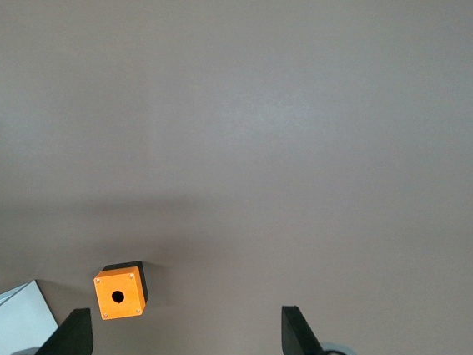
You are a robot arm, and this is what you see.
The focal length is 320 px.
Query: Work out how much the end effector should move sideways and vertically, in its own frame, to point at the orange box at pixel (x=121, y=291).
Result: left by 5.3 inches and down by 6.0 inches
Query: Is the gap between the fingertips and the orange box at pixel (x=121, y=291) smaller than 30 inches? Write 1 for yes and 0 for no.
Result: 1
